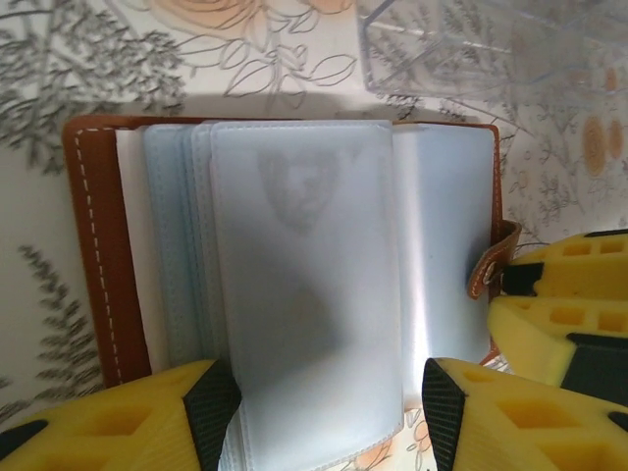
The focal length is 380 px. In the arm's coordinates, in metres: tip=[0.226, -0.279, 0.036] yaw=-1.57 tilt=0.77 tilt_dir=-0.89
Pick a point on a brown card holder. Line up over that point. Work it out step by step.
Brown card holder: at (88, 134)
Where the gripper would land: (306, 367)
Error right in the picture ≈ -0.047 m
Error up in the picture ≈ 0.057 m
Picture right, in the arm's axes = (cos(yaw), sin(yaw)) = (cos(-1.57), sin(-1.57)) = (0.001, -1.000)
Picture up, in the arm's axes = (-sin(yaw), cos(yaw)) = (1.000, 0.001)
Move = error right · picture right + error up · picture up = -0.047 · (0.001, -1.000) + 0.057 · (1.000, 0.001) = (0.057, 0.047) m
New position = tip + move = (0.226, -0.279) + (0.057, 0.047) = (0.283, -0.232) m
Distance to move = √(0.057² + 0.047²) = 0.074 m
Lined up already (within 0.02 m)? 0.074 ≥ 0.02, so no
